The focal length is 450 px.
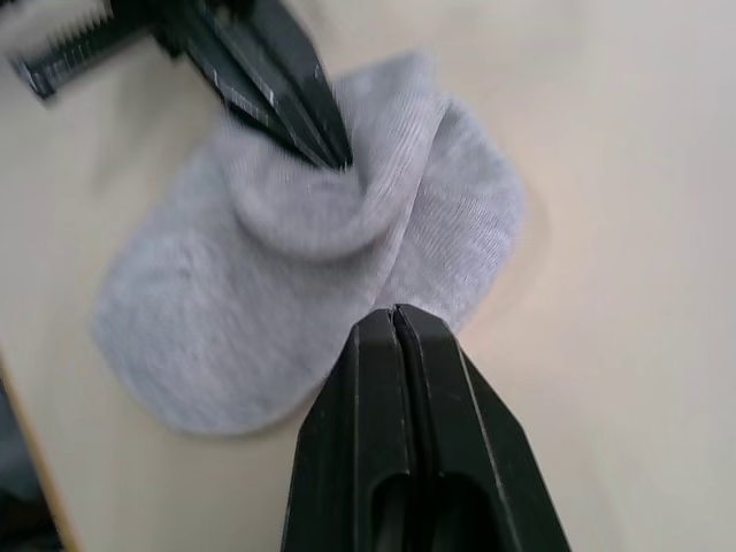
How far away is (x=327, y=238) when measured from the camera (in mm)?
110

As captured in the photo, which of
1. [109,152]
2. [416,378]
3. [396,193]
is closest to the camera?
[416,378]

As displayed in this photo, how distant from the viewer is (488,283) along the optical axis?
0.107 metres

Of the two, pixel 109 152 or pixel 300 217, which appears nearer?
pixel 300 217

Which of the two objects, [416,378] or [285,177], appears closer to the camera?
[416,378]

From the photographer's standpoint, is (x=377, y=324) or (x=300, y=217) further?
(x=300, y=217)

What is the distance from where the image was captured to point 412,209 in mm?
114

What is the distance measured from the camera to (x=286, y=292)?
11.5 centimetres

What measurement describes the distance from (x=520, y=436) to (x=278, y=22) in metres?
0.135

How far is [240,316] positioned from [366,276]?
35 millimetres

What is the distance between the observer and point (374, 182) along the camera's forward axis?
0.358ft

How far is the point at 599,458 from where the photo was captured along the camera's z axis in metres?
0.101

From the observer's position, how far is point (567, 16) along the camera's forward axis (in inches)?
6.20

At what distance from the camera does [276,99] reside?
0.131 metres

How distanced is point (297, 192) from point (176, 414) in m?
0.066

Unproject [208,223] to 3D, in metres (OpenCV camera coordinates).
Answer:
(-0.047, -0.014, 0.132)

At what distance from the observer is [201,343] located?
0.116 metres

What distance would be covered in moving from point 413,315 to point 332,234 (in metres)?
0.036

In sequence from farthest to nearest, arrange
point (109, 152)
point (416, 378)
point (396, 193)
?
point (109, 152)
point (396, 193)
point (416, 378)

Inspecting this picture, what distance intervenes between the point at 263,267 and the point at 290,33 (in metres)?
0.074

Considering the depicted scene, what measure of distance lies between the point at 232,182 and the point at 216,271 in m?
0.025

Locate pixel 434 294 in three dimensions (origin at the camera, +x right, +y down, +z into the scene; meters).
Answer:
(0.016, 0.005, 0.107)

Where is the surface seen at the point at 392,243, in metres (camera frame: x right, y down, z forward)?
(0.006, -0.007, 0.110)
